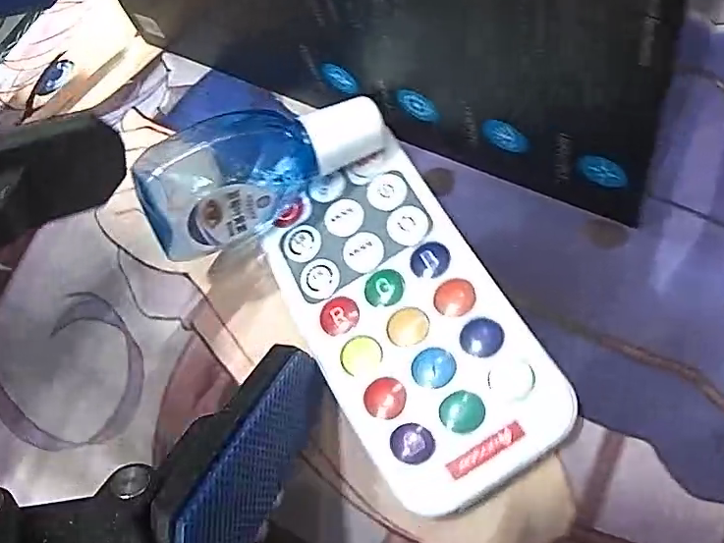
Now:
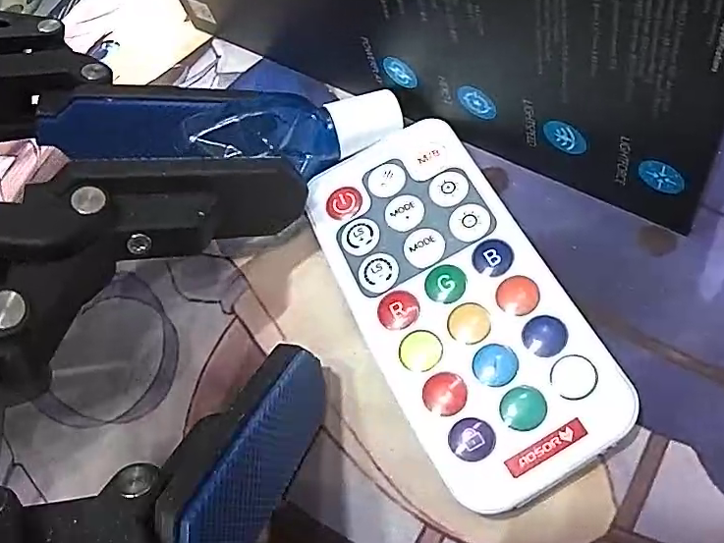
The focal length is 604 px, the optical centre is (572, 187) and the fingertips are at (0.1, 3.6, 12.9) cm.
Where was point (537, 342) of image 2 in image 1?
[476, 343]
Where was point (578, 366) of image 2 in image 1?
[515, 368]
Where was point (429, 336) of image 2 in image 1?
[369, 341]
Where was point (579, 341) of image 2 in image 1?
[515, 342]
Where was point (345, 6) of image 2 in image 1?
[285, 15]
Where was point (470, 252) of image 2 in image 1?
[408, 256]
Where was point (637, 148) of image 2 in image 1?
[576, 144]
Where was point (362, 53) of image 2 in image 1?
[303, 60]
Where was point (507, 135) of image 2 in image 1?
[450, 135]
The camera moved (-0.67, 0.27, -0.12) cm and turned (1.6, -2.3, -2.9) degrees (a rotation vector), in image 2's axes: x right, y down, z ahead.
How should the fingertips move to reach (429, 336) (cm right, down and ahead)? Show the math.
Same point in image 1: (369, 341)
Lens distortion: too large to triangulate
Depth by eye ≈ 11.4 cm
Right of the camera = (x − centre x) × depth / focal length = (429 − 572) × 11.4 / 604 = -2.7 cm
Down from the camera = (y − centre y) × depth / focal length = (336 − 187) × 11.4 / 604 = 2.8 cm
Offset = (right, down, depth) − fingertips = (-2.7, 2.8, 11.4) − (0.1, 3.6, 12.9) = (-2.8, -0.8, -1.5) cm
Between the fingers? maybe
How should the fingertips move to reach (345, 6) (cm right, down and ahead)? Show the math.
Same point in image 1: (285, 15)
Lens distortion: too large to triangulate
Depth by eye ≈ 12.2 cm
Right of the camera ≈ -5.0 cm
Down from the camera ≈ -4.0 cm
Offset = (right, down, depth) − fingertips = (-5.0, -4.0, 12.2) − (0.1, 3.6, 12.9) = (-5.1, -7.6, -0.7) cm
Between the fingers? no
